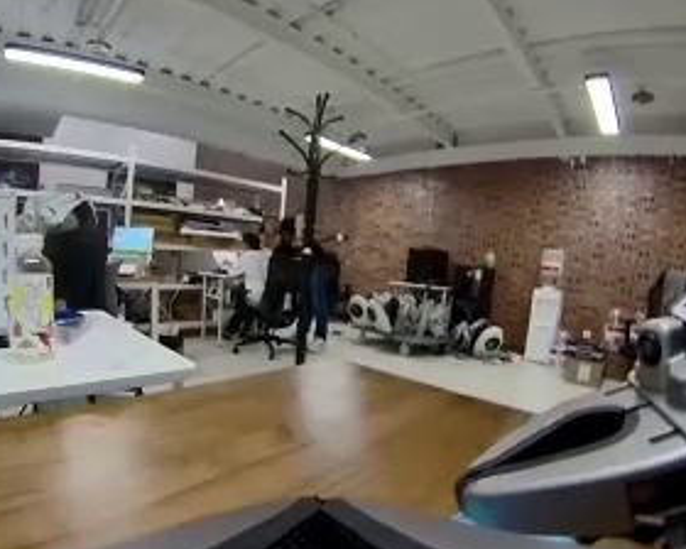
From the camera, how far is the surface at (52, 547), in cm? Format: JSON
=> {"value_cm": 15.4}
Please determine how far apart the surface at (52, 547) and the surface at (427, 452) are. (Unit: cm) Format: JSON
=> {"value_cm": 34.0}
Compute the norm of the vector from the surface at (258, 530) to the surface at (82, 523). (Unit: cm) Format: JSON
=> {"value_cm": 21.7}
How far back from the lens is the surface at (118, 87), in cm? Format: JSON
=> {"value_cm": 322.9}
